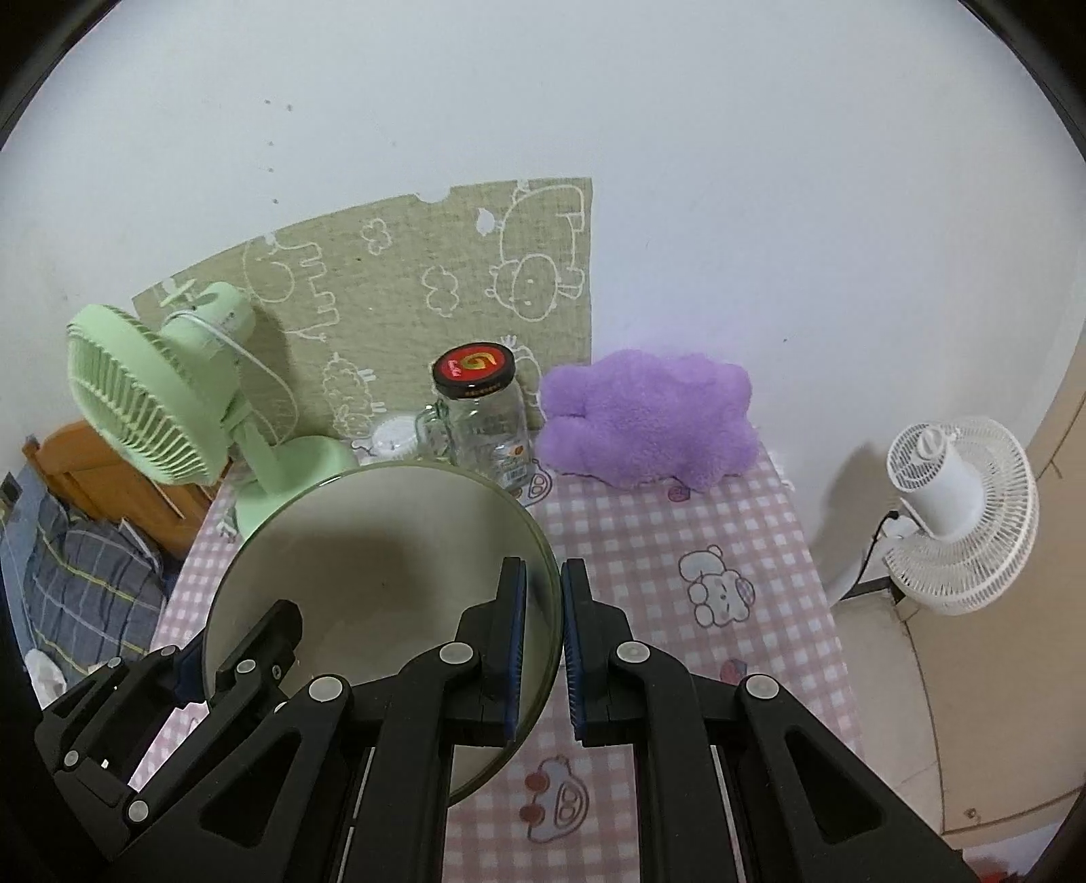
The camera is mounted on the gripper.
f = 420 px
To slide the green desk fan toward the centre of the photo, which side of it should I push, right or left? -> left
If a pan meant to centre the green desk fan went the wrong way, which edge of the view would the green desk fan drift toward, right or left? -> left
